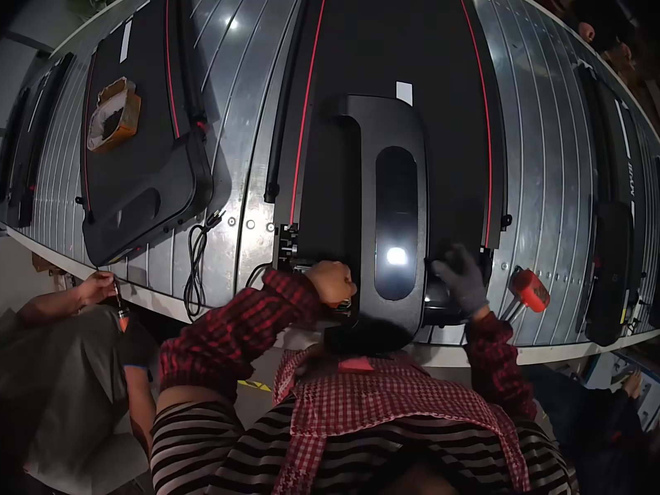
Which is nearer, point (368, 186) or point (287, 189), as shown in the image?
point (368, 186)

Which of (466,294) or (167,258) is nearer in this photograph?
(466,294)

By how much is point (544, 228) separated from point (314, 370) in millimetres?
702

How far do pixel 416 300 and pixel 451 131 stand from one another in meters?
0.351

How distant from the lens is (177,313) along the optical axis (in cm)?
62.5

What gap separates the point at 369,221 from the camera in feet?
1.397

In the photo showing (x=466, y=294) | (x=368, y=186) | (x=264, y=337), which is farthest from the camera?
(x=368, y=186)

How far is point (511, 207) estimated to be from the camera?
53.5 cm

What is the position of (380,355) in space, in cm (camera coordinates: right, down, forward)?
(10.1, 21.2, 46.2)

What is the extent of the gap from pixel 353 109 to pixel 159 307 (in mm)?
735

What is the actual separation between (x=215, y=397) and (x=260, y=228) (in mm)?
414

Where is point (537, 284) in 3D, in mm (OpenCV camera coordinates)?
(528, 89, 480)

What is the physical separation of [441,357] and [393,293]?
0.309m

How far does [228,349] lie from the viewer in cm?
27.9

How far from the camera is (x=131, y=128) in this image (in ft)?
1.455

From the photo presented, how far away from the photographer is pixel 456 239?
0.455 meters

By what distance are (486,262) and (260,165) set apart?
1.829 feet

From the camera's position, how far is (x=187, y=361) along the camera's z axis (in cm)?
24.7

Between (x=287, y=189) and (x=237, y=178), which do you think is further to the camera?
(x=237, y=178)

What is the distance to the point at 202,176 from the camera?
1.648 ft

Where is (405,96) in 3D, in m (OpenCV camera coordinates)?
(0.160, -0.320, 0.451)

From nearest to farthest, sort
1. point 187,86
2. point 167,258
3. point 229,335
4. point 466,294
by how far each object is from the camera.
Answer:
1. point 229,335
2. point 466,294
3. point 187,86
4. point 167,258

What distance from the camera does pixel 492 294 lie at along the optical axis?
568 mm
